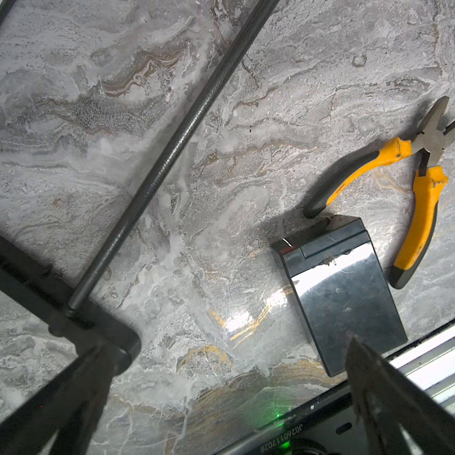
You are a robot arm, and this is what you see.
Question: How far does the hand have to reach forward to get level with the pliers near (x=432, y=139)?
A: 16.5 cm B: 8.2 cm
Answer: A: 16.5 cm

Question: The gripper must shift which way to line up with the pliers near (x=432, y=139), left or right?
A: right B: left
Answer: A: right

